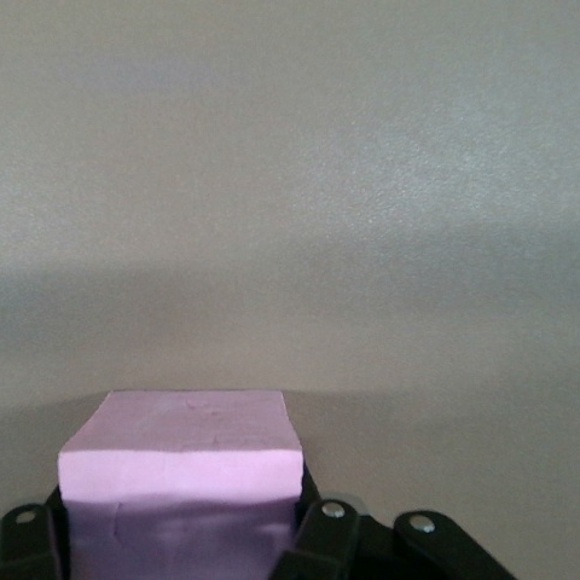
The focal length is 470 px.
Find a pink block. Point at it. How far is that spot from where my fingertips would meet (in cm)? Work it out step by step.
Where the fingertips would meet: pixel (192, 462), depth ~ 16.4 cm
Pink block: pixel (180, 480), depth ~ 11.2 cm
Ahead = object depth - fingertip depth = 11.2 - 16.4 = -5.2 cm
Right of the fingertips ~ 0.1 cm
Down from the fingertips ~ -1.4 cm
Total distance = sqrt(ahead**2 + right**2 + down**2) = sqrt((-5.2)**2 + 0.1**2 + (-1.4)**2) = 5.4 cm
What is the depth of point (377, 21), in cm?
16.0
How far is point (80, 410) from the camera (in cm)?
17.5
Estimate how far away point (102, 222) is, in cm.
16.7
